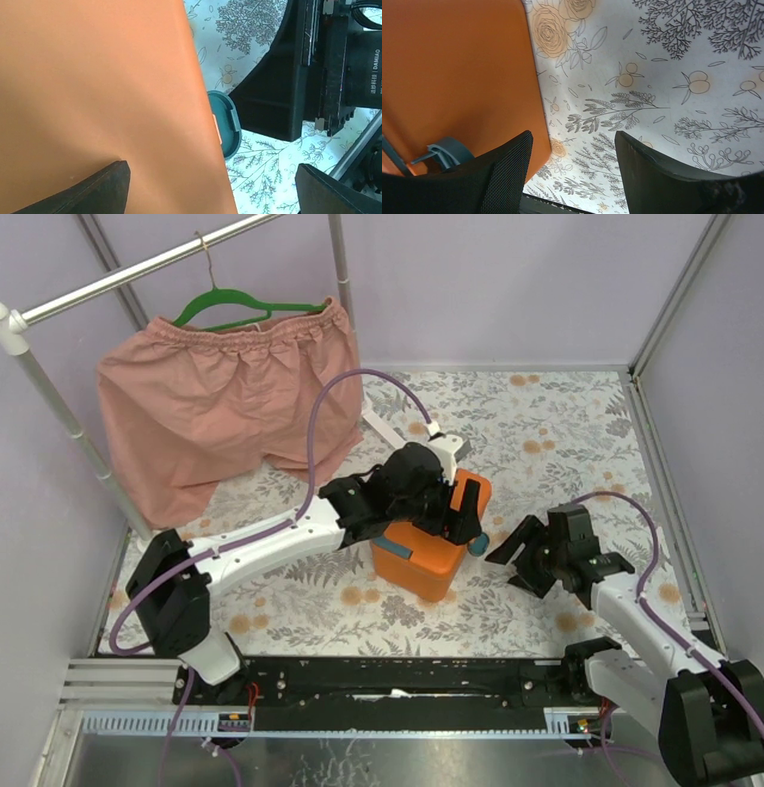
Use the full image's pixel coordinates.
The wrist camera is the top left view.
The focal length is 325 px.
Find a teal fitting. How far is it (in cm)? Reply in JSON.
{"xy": [226, 123], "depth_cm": 22.9}
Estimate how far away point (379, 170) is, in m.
0.397
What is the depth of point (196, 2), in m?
0.333
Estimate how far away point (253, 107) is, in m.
0.248
